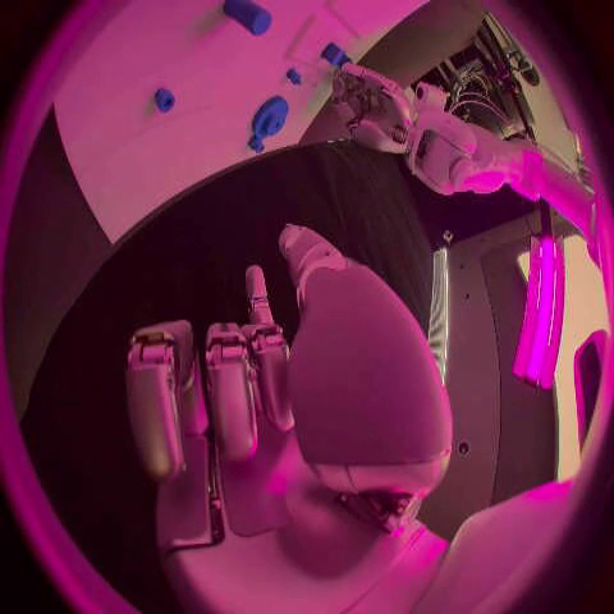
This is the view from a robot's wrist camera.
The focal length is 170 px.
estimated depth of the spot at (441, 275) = 1.810 metres
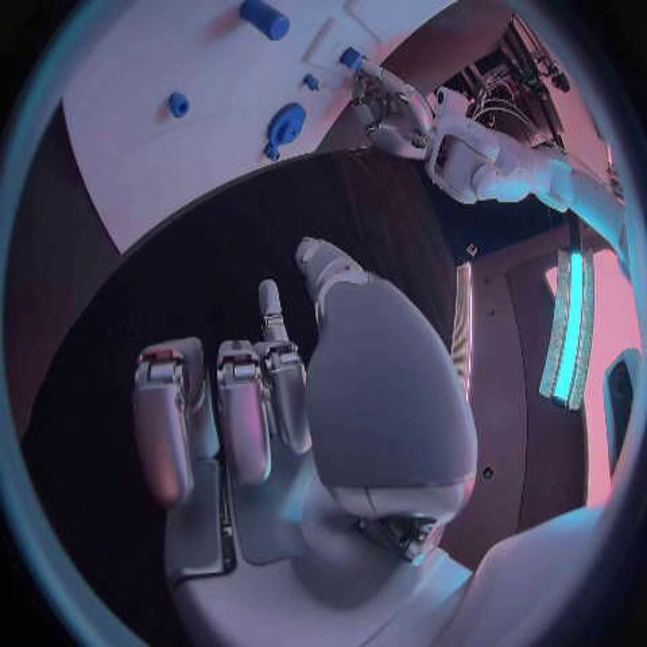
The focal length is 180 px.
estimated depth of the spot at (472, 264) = 2.017 metres
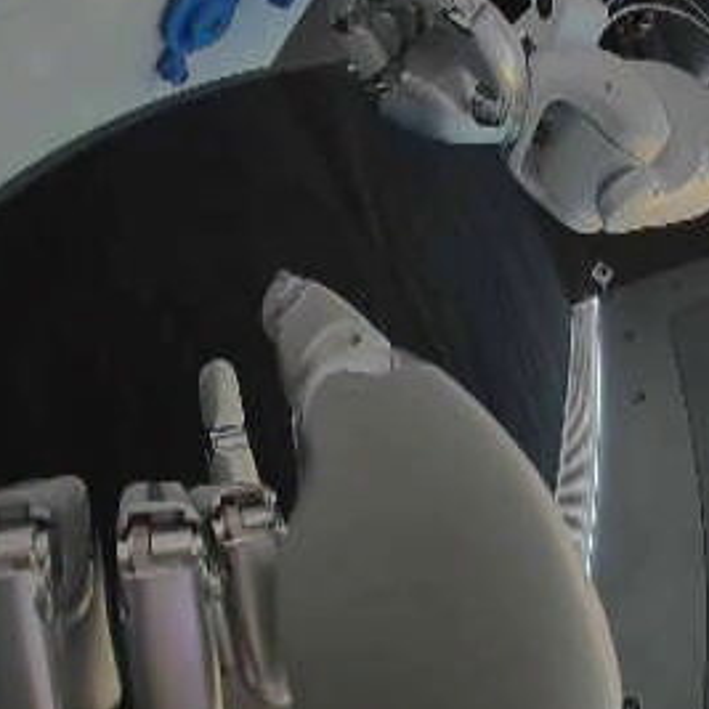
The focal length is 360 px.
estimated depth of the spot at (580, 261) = 2.503 metres
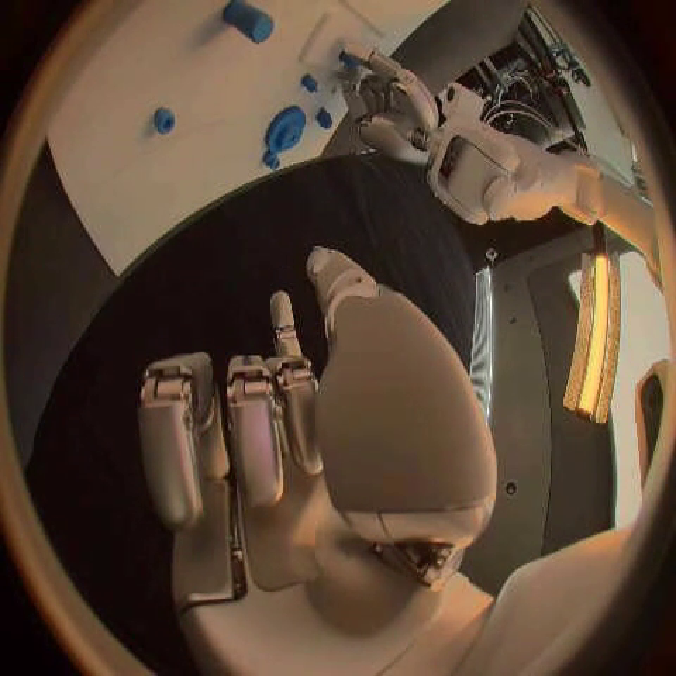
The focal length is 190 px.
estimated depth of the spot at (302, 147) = 0.257 metres
